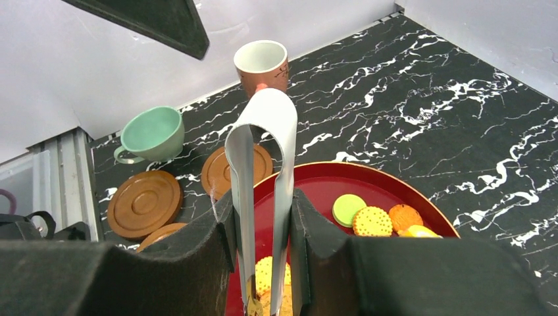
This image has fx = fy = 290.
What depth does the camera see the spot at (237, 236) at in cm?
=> 11.6 cm.
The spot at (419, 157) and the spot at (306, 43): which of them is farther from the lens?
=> The spot at (306, 43).
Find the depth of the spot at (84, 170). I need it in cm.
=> 48.1 cm.
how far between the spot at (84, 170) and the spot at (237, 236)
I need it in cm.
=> 48.2 cm.
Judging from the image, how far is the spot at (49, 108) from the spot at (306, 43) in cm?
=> 51.0 cm.
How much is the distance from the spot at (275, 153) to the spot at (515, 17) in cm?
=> 46.7 cm.
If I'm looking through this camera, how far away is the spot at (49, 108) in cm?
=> 48.2 cm.
